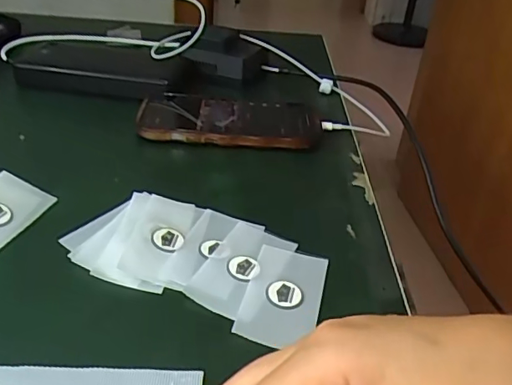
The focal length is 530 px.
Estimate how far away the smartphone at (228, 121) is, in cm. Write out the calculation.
Edge pixels: (137, 115), (321, 128)
True span parallel to the image plane: about 16.0 cm
Span in pixels = sqrt((321 - 137)^2 + (128 - 115)^2) = 184 px
Distance from the camera = focal length * true span / span in pixels = 530 * 16.0 / 184 = 46.1 cm
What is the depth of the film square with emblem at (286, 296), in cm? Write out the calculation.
Edge pixels: (298, 252), (266, 346)
True span parallel to the image plane: about 5.4 cm
Span in pixels = sqrt((298 - 266)^2 + (346 - 252)^2) = 99 px
Distance from the camera = focal length * true span / span in pixels = 530 * 5.4 / 99 = 28.9 cm
